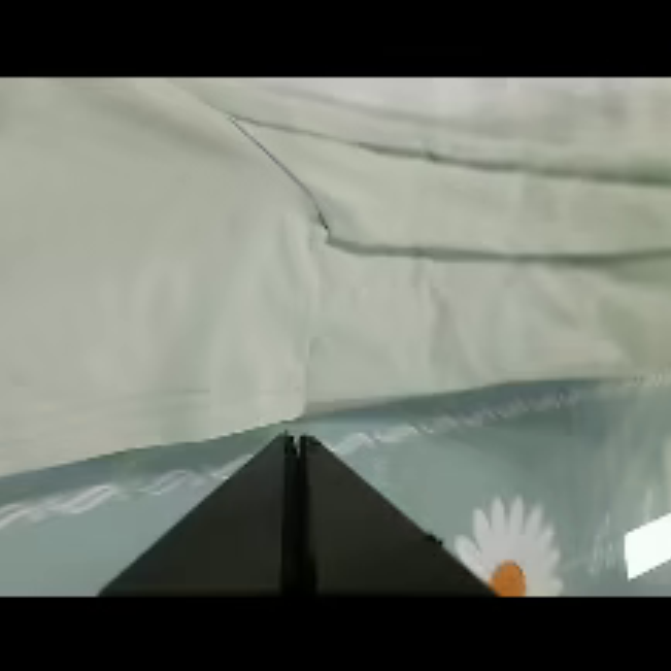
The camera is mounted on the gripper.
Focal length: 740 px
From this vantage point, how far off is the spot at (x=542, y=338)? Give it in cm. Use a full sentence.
The estimated depth of the spot at (x=542, y=338) from the camera is 48.8cm.

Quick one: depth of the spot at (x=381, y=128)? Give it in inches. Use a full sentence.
The z-distance from the camera to the spot at (x=381, y=128) is 16.0in.

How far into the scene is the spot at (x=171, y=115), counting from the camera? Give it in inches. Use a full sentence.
The depth of the spot at (x=171, y=115) is 12.8in.

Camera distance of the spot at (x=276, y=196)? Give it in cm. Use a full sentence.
The camera is separated from the spot at (x=276, y=196) by 35.7cm.

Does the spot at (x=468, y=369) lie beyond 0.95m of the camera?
No.

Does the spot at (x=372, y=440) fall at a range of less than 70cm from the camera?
Yes.

